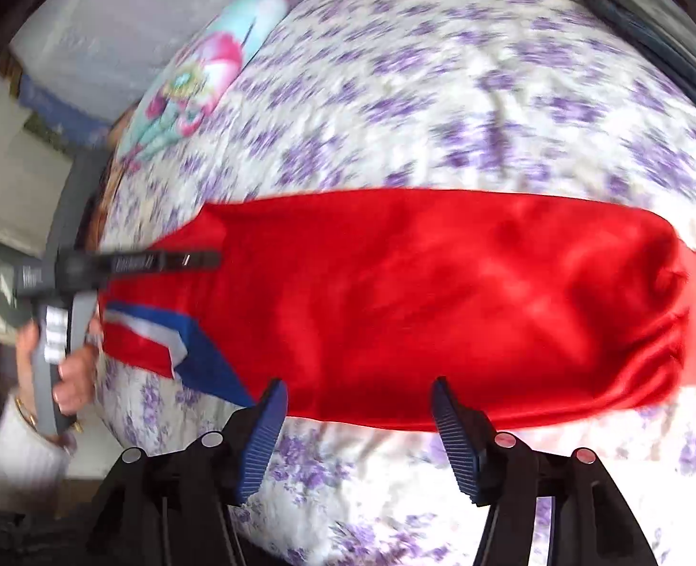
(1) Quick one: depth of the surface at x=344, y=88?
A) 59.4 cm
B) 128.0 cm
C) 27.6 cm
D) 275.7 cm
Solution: C
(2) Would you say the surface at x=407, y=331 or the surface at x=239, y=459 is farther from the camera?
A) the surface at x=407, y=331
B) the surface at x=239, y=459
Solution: A
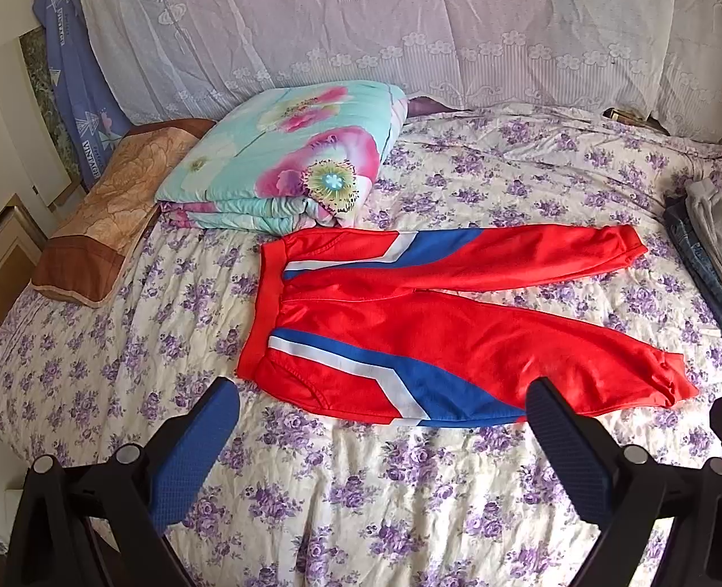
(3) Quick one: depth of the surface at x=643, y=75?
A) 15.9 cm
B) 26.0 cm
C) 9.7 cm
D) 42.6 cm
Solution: D
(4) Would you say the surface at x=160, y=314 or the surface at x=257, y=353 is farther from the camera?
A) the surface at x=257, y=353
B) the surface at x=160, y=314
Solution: B
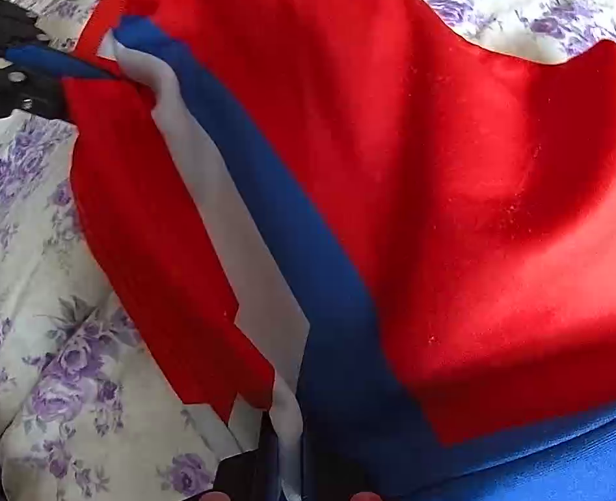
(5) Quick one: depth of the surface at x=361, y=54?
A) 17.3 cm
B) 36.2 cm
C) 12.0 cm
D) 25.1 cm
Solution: C
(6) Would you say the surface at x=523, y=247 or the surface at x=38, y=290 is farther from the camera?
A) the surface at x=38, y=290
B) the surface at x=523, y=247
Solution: A
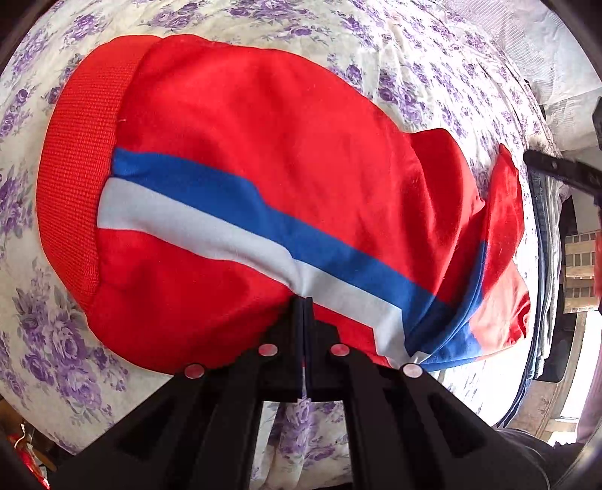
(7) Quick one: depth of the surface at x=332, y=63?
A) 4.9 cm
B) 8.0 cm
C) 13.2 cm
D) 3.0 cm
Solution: C
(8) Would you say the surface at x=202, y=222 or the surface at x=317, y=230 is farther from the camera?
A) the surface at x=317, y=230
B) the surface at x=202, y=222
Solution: A
